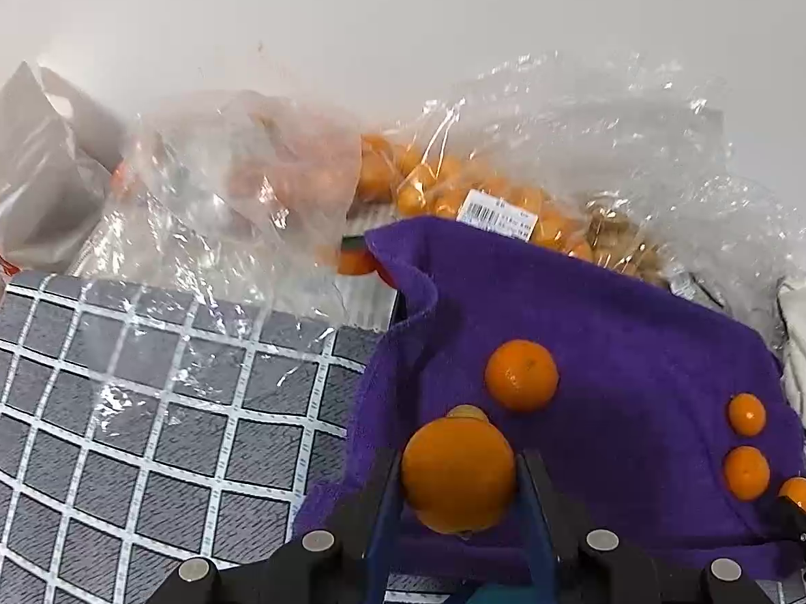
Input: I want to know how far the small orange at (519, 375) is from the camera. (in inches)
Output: 9 in
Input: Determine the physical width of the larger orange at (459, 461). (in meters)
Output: 0.03 m
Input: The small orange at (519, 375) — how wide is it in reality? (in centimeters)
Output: 4 cm
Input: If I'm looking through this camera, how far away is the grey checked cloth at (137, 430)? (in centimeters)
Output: 17 cm
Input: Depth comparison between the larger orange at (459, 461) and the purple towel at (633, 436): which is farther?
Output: the purple towel
